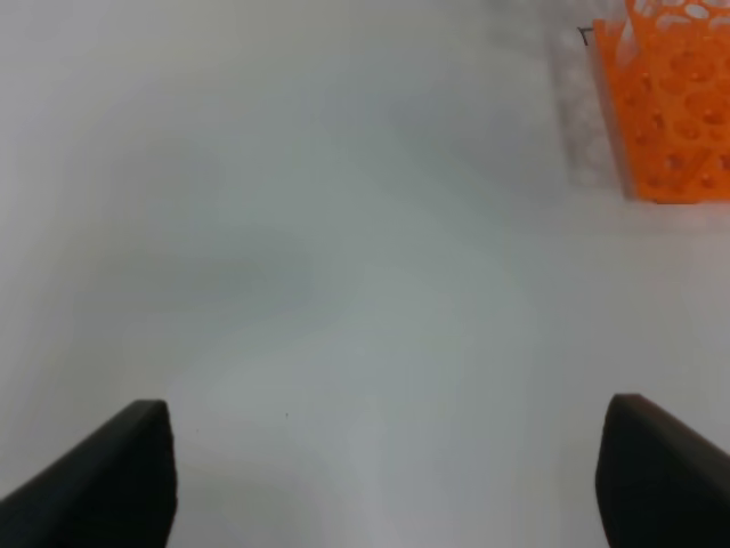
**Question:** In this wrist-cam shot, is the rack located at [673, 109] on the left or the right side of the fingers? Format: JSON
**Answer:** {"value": "right"}

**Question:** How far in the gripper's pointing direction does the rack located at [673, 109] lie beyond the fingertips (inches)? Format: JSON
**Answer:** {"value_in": 12.8}

